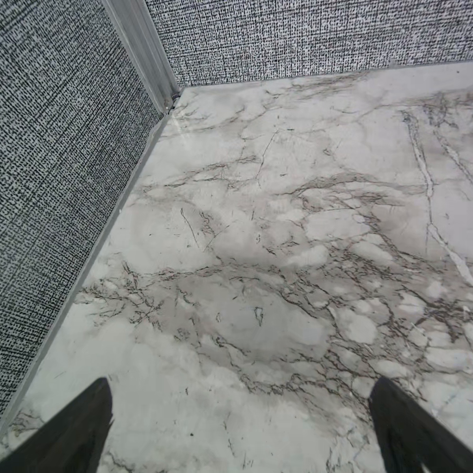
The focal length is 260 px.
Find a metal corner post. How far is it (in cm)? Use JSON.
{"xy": [146, 43], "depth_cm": 43.2}
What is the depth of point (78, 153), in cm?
36.8
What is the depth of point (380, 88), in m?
0.34
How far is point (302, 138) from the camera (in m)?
0.33
